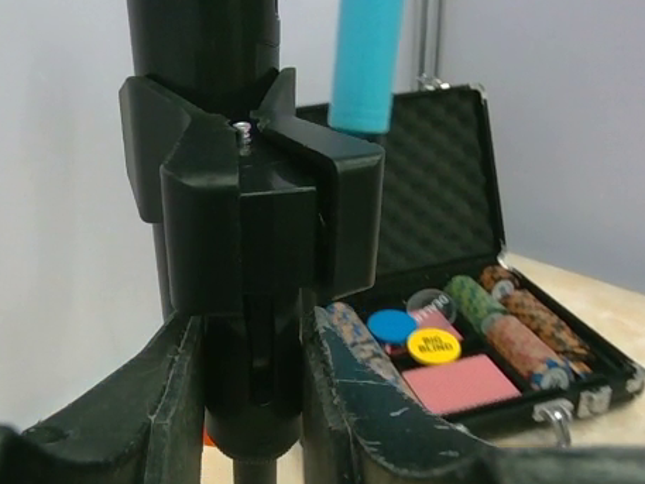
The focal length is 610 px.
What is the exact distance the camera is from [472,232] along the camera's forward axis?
735mm

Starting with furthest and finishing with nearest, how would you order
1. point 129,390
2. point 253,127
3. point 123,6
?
1. point 123,6
2. point 253,127
3. point 129,390

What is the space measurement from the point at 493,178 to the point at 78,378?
507 millimetres

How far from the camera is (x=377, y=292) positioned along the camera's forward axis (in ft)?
2.236

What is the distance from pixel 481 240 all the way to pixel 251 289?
663 mm

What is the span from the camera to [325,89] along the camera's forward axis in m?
0.747

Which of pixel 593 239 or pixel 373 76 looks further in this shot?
pixel 593 239

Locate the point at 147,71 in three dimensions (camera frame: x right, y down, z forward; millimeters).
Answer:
(-40, -39, 135)

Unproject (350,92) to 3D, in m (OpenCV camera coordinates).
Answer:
(0.014, -0.078, 0.321)

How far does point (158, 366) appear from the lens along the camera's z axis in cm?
10.0

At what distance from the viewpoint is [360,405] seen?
8.7 centimetres

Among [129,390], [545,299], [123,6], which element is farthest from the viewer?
[545,299]

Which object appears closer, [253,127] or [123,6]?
[253,127]

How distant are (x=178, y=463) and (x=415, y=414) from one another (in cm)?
3.4

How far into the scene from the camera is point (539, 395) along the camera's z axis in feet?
1.752

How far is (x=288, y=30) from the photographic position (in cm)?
67.7

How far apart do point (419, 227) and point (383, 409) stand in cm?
63.9

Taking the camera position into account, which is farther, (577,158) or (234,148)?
(577,158)

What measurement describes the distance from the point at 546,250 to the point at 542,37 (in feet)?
0.909

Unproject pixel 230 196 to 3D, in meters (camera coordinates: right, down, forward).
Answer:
(-0.015, -0.007, 0.096)

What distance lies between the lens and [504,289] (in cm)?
69.5

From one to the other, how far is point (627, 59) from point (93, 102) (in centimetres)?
57.9

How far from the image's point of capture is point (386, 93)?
323 millimetres
